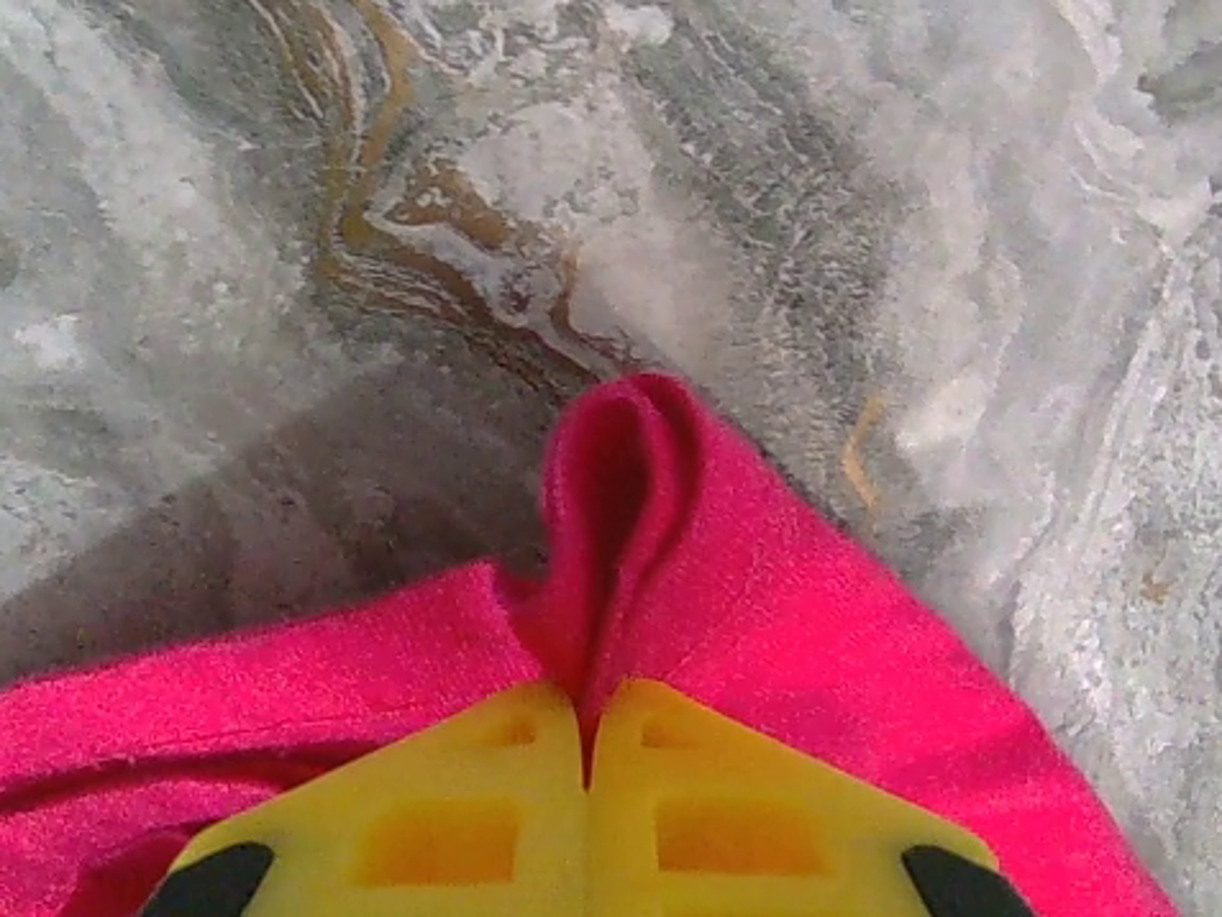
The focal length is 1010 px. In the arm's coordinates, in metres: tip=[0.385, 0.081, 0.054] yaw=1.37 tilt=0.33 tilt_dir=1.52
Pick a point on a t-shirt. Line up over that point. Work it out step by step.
T-shirt: at (623, 480)
Going straight down, the gripper lands at: (493, 548)
Gap right in the picture ≈ 0.016 m
Gap up in the picture ≈ 0.007 m
Picture right, in the arm's axes = (cos(yaw), sin(yaw)) = (cos(1.37), sin(1.37)) = (0.199, 0.980)
Picture up, in the arm's axes = (-sin(yaw), cos(yaw)) = (-0.980, 0.199)
Move = gap right × picture right + gap up × picture up = 0.016 × (0.199, 0.980) + 0.007 × (-0.980, 0.199) = (-0.004, 0.017) m
Goal = tip + move = (0.385, 0.081) + (-0.004, 0.017) = (0.381, 0.098) m
Length of the move = √((-0.004)² + 0.017²) = 0.017 m
Lined up already (within 0.02 m)? 0.017 < 0.02, so yes
